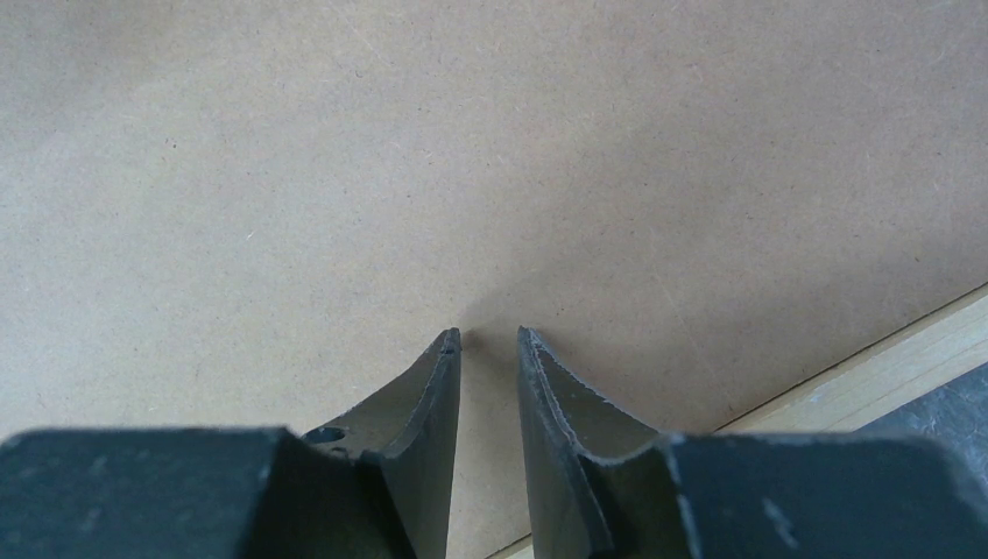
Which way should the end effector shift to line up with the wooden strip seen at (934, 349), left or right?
My answer: right.
